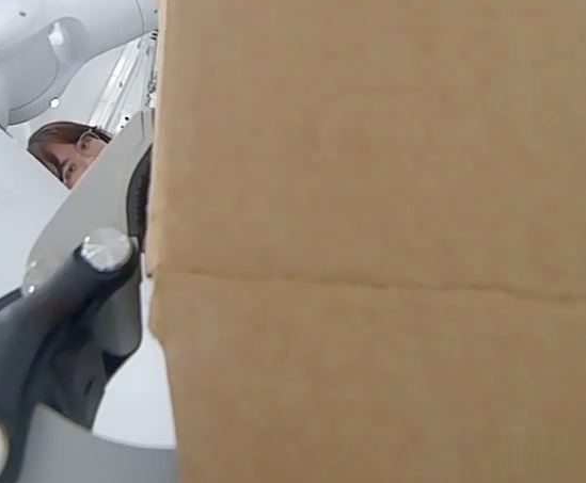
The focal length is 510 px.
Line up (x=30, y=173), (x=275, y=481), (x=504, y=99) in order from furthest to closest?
1. (x=30, y=173)
2. (x=504, y=99)
3. (x=275, y=481)

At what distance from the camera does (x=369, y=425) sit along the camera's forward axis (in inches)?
2.51

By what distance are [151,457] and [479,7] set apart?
84 millimetres

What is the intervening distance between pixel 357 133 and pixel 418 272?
2.0 cm

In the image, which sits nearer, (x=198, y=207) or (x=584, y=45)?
(x=198, y=207)

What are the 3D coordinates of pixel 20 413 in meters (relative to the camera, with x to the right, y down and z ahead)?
(-0.034, 0.022, 0.064)

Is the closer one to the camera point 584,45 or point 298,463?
point 298,463

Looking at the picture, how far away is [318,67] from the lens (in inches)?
2.98

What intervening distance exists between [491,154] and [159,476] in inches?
2.41

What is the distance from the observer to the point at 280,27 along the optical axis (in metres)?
0.08

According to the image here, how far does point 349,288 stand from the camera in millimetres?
68

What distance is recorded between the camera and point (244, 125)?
0.232ft

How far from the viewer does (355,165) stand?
7.3 centimetres

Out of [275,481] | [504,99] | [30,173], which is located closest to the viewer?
[275,481]

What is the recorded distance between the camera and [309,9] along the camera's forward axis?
0.08 metres

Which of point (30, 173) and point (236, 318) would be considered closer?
point (236, 318)

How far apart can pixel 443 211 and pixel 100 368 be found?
0.179 feet

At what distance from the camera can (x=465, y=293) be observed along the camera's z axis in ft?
0.23

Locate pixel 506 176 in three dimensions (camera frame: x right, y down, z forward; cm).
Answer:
(3.0, -0.9, 7.9)

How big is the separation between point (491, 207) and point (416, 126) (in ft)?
0.05

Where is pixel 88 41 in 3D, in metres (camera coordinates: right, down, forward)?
(-0.200, -0.190, 0.444)

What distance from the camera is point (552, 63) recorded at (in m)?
0.09
